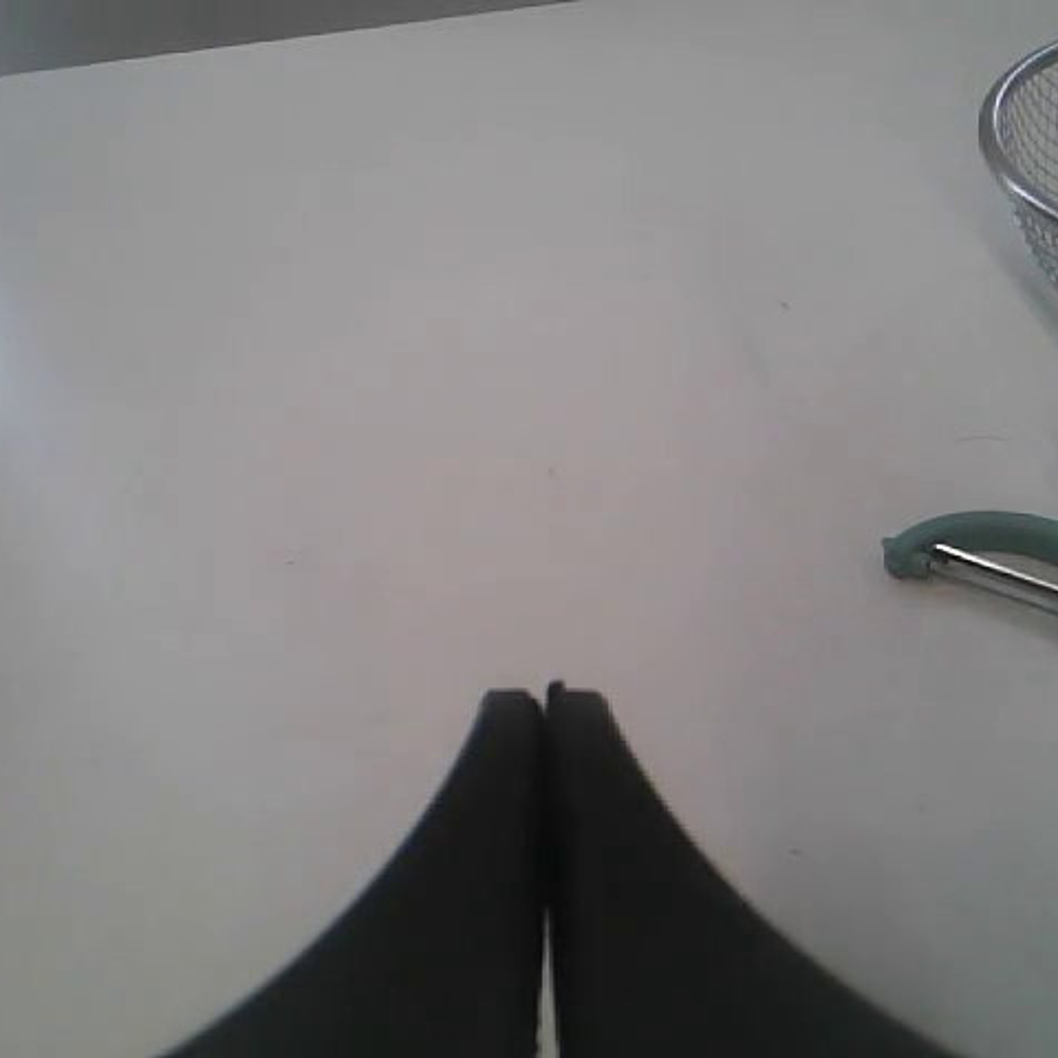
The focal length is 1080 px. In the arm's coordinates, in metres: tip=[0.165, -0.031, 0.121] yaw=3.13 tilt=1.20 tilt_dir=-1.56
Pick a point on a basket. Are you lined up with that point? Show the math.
Basket: at (1003, 166)
Where the gripper would land if lowered vertically: below the picture
Gap right in the picture ≈ 0.142 m
Gap up in the picture ≈ 0.250 m
Picture right, in the arm's axes = (cos(yaw), sin(yaw)) = (cos(3.13), sin(3.13)) = (-1.000, 0.012)
Picture up, in the arm's axes = (-sin(yaw), cos(yaw)) = (-0.012, -1.000)
Move = gap right × picture right + gap up × picture up = 0.142 × (-1.000, 0.012) + 0.250 × (-0.012, -1.000) = (-0.145, -0.248) m
Goal = tip + move = (0.165, -0.031) + (-0.145, -0.248) = (0.020, -0.279) m
Length of the move = √((-0.145)² + (-0.248)²) = 0.287 m
Lined up (within 0.02 m)? 0.287 ≥ 0.02, so no
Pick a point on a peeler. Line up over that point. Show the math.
Peeler: at (1028, 578)
Where the gripper would land if lowered vertically: below the picture
Gap right in the picture ≈ 0.128 m
Gap up in the picture ≈ 0.137 m
Picture right, in the arm's axes = (cos(yaw), sin(yaw)) = (cos(3.13), sin(3.13)) = (-1.000, 0.012)
Picture up, in the arm's axes = (-sin(yaw), cos(yaw)) = (-0.012, -1.000)
Move = gap right × picture right + gap up × picture up = 0.128 × (-1.000, 0.012) + 0.137 × (-0.012, -1.000) = (-0.130, -0.135) m
Goal = tip + move = (0.165, -0.031) + (-0.130, -0.135) = (0.035, -0.166) m
Length of the move = √((-0.130)² + (-0.135)²) = 0.187 m
Lined up before moving (within 0.02 m)? 0.187 ≥ 0.02, so no
